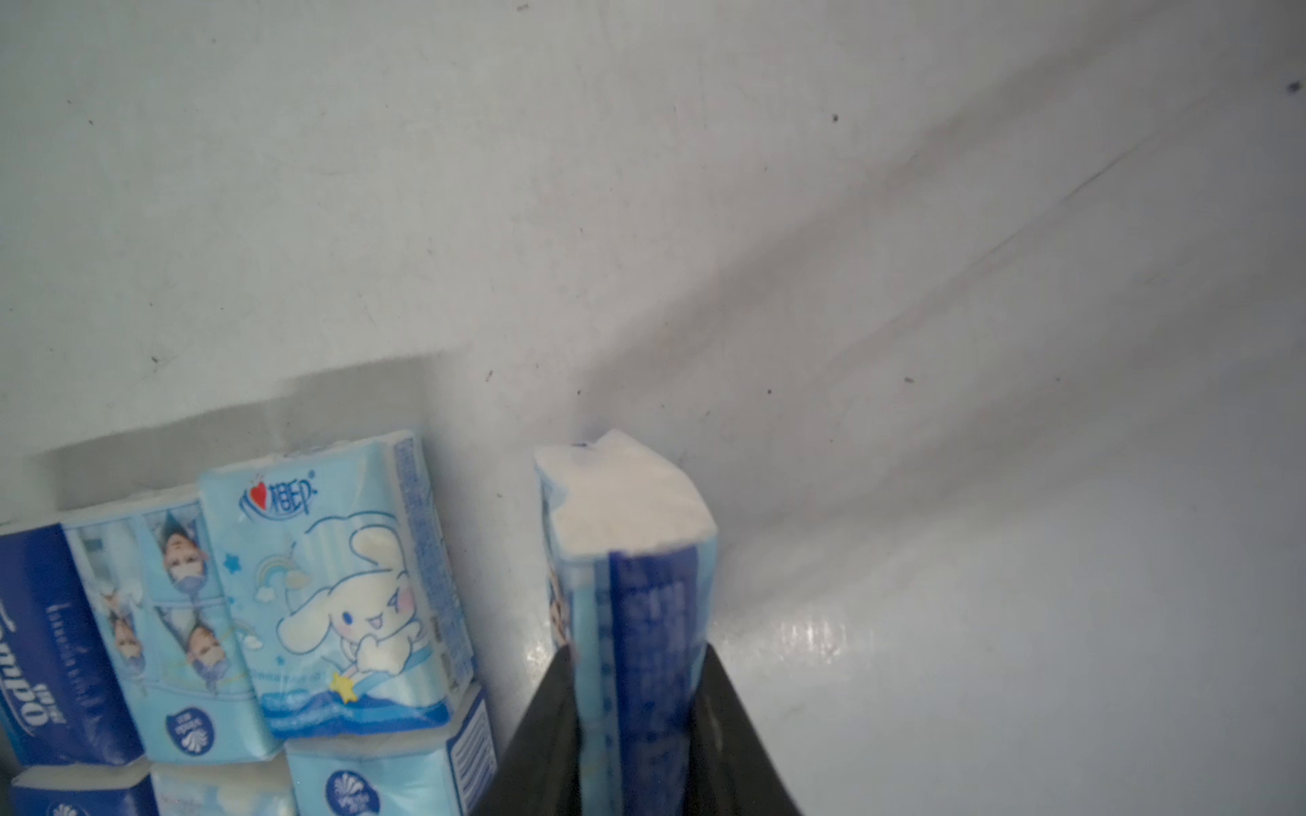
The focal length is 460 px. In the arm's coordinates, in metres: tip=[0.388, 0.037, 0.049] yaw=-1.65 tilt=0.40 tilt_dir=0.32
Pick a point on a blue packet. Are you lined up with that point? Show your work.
Blue packet: pixel (138, 542)
Spot straight below the gripper: (636, 668)
Gap right in the picture ~ -0.138 m
Gap up in the picture ~ 0.013 m
Picture right, in the arm's axes = (cos(yaw), sin(yaw)) = (cos(-1.65), sin(-1.65)) = (-0.079, -0.997)
Picture up, in the arm's axes = (-sin(yaw), cos(yaw)) = (0.997, -0.079)
Move = gap right * picture right + gap up * picture up = -0.138 * (-0.079, -0.997) + 0.013 * (0.997, -0.079) = (0.024, 0.137) m
New position = tip + move = (0.388, 0.037) + (0.024, 0.137) = (0.412, 0.174) m
Length of the move = sqrt(0.024**2 + 0.137**2) = 0.139 m
Lined up (within 0.02 m)? 0.139 >= 0.02, so no
